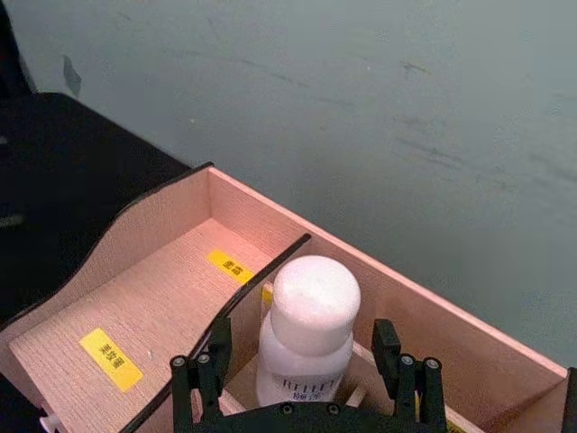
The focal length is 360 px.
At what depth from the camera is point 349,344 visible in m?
0.152

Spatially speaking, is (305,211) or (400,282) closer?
(400,282)

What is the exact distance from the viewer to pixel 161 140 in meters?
0.560

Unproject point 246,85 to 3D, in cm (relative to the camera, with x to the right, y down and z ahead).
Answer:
(-4.3, -14.4, 38.9)

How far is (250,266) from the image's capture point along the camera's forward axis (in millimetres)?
287

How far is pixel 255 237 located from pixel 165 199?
7.8 centimetres

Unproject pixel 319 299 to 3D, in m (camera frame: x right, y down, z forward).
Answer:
(0.013, 0.032, 0.134)

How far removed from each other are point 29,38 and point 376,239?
2.514ft

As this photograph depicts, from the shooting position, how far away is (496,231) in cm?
29.5

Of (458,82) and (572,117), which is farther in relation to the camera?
(458,82)

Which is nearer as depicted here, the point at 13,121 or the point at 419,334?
the point at 419,334

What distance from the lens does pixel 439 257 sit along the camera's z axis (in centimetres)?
34.2

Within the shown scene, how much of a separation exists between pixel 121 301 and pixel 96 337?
29mm

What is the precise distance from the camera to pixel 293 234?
0.262 meters

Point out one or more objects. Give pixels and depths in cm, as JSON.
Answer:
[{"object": "bottle", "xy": [309, 329], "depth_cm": 13.3}]

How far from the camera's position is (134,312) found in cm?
24.6

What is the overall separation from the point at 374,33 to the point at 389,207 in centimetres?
15.7

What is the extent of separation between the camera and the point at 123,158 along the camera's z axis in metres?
0.543
